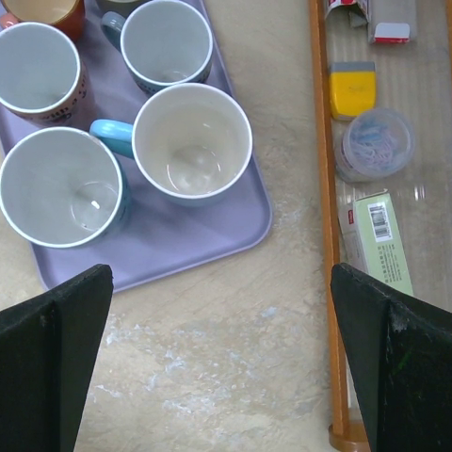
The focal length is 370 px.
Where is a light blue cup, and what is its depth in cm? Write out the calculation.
Location: (164, 40)
Edge pixels: (121, 53), (211, 34)
Size in the image = √((211 − 121)² + (53 − 34)²) = 92 px
Physical size ≈ 6.9 cm
Depth = focal length × physical size / size in the image = 370 × 6.9 / 92 = 27.8 cm
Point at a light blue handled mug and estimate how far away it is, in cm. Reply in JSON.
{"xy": [61, 190], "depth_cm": 30.7}
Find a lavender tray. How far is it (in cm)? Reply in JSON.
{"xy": [168, 239], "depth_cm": 34.9}
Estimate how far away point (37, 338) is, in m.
0.090
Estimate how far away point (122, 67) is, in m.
0.358
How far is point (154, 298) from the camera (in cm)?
34.7
